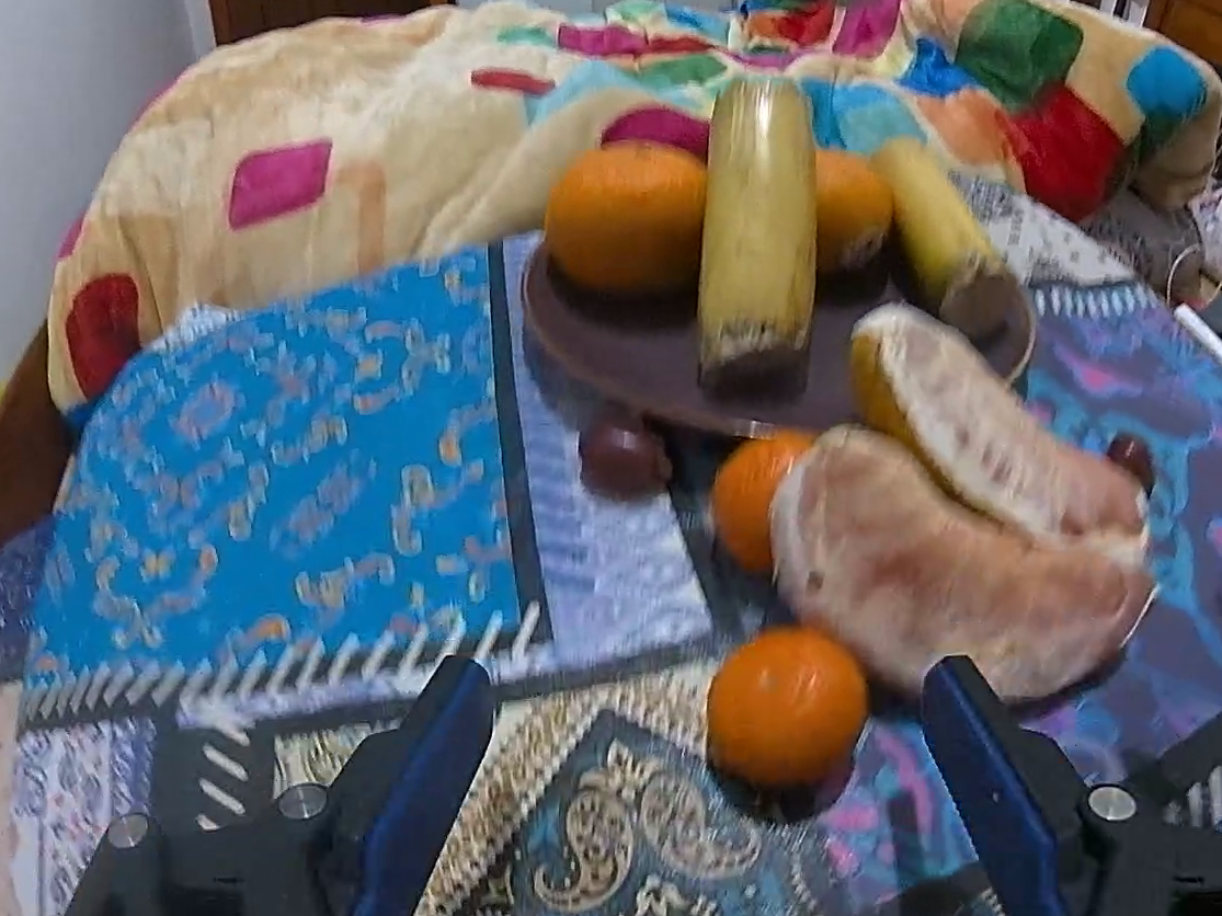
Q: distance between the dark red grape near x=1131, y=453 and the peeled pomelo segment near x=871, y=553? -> ~12.9 cm
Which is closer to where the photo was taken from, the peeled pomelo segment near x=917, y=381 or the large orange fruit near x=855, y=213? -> The peeled pomelo segment
